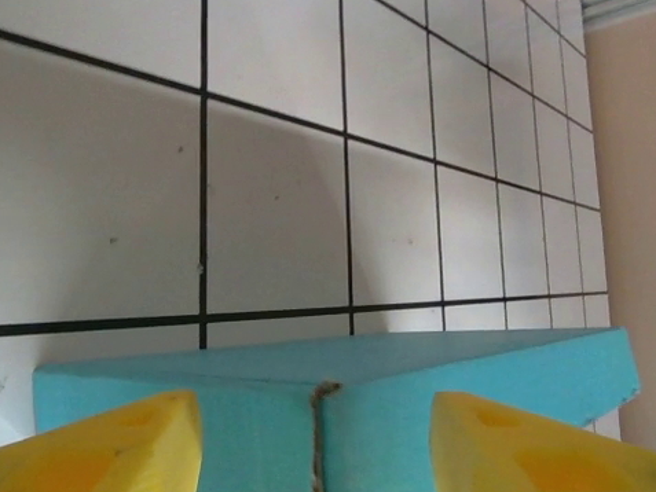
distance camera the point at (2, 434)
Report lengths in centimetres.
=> 17.1 centimetres
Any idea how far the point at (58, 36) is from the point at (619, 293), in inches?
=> 27.4 inches
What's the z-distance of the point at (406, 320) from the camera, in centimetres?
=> 34.8 centimetres
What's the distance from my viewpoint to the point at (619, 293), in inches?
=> 27.3 inches
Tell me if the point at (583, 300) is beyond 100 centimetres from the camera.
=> Nope
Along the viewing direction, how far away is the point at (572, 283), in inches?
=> 23.0 inches
